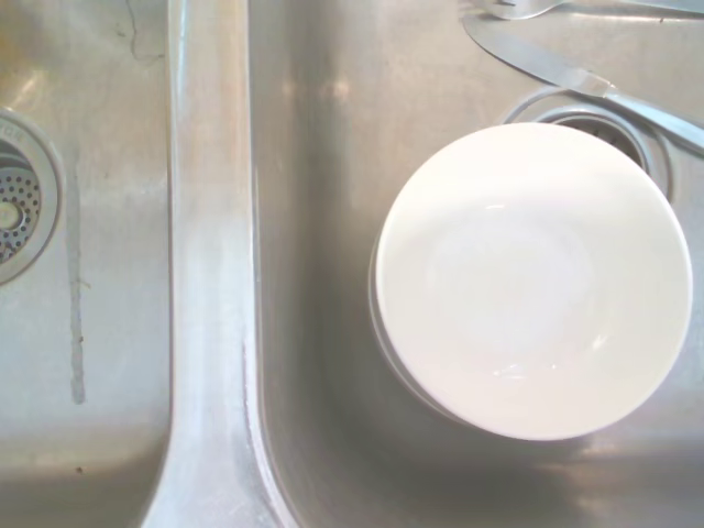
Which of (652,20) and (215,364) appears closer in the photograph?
(215,364)

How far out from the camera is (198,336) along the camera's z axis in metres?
0.243

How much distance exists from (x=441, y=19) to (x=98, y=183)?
0.818 ft

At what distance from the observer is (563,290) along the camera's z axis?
0.330 m

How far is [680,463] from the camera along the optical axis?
1.349 feet

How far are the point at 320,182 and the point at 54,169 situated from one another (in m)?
0.176

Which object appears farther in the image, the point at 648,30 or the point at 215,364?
the point at 648,30

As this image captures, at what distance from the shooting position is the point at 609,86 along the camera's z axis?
16.93 inches

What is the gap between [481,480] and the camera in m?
0.405

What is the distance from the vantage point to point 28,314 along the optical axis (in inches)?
16.90

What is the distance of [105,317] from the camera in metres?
0.430

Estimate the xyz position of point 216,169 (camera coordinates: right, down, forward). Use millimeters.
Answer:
(-55, -37, 252)

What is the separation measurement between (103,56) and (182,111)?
0.738 ft

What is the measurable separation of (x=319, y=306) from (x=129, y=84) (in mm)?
194

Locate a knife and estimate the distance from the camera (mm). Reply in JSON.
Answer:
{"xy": [572, 79], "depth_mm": 430}

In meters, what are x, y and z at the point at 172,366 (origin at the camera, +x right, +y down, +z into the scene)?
(-0.069, 0.036, 0.243)

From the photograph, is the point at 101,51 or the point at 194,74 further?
the point at 101,51

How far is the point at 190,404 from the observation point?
0.241 metres

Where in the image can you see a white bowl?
[534, 276]
